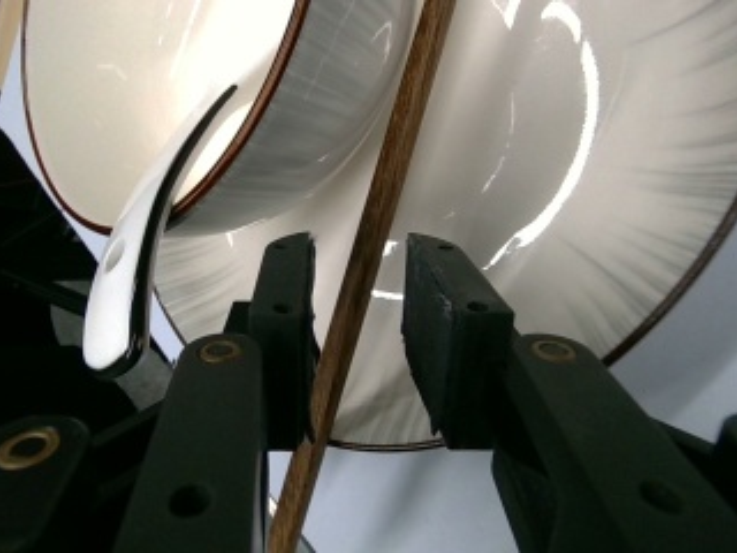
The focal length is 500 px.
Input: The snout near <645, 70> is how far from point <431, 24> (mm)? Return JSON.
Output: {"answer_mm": null}
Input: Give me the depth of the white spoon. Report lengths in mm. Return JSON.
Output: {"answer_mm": 84}
